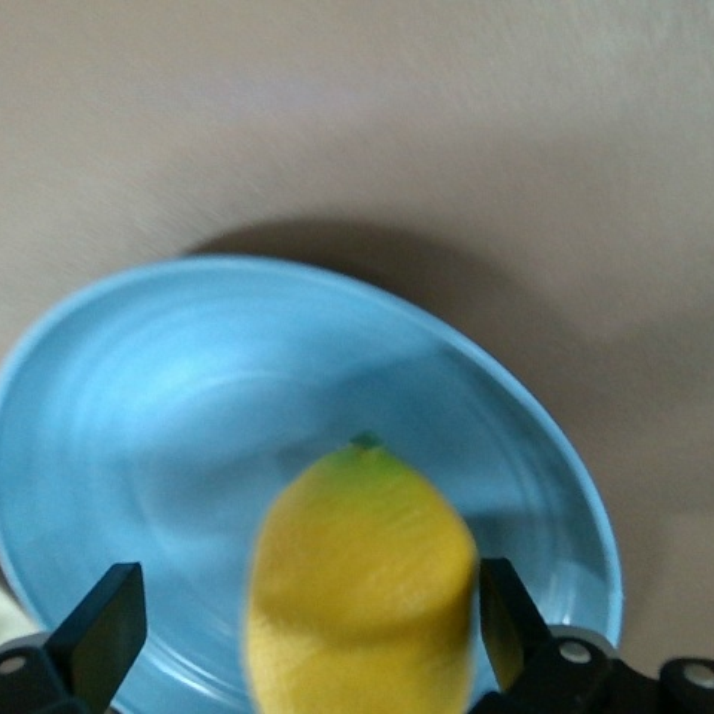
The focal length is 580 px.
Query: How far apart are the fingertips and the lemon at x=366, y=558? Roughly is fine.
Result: Approx. 3 cm.
